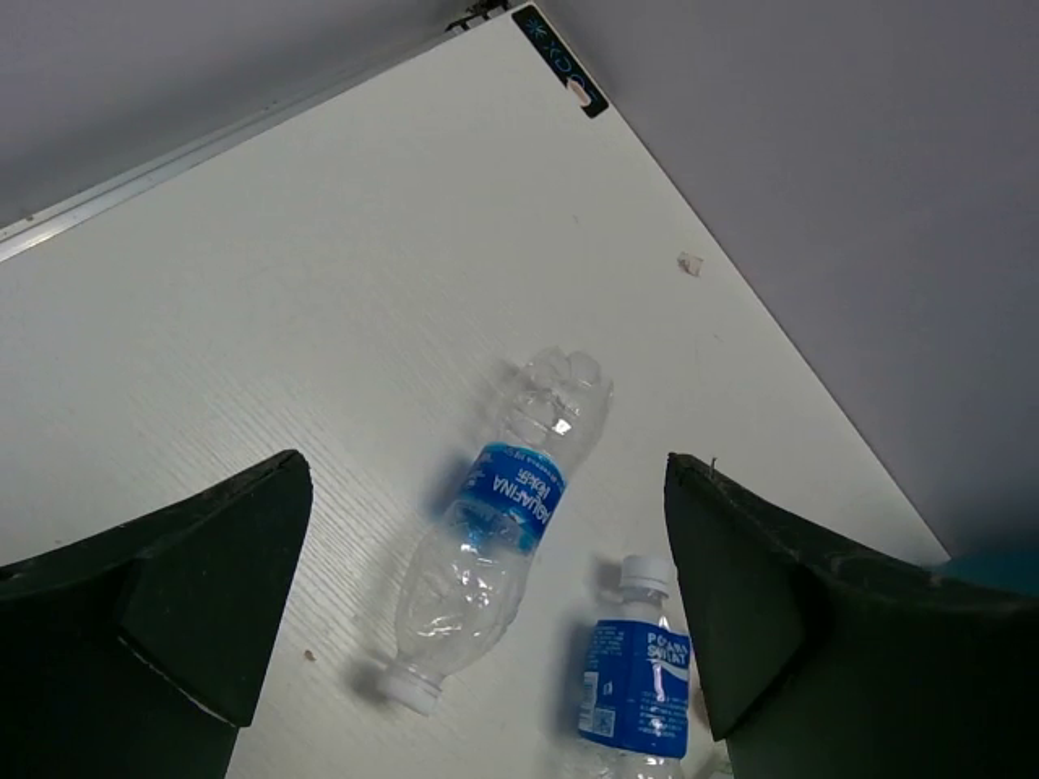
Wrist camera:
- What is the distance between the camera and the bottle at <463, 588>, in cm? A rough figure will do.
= 34
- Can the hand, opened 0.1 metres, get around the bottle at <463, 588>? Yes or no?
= yes
